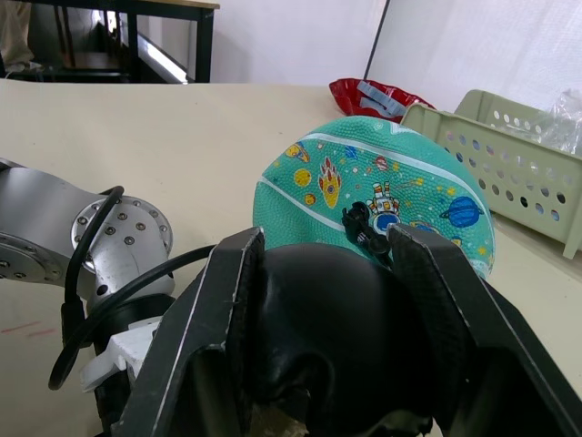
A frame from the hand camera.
### Quick one: depth of point <536, 166>, in millimetres? A rough figure will do.
approximately 442 mm

### Work out how far point <437, 228> is from the camera's viewpoint. [millimetres] A rough figure will do.
approximately 236 mm

### Which of point <115, 362> and point <486, 97> is at the front, depth-wise?
point <115, 362>

### How far is point <70, 343> away from point <334, 136>, in millimetres? A rough figure will do.
approximately 220 mm

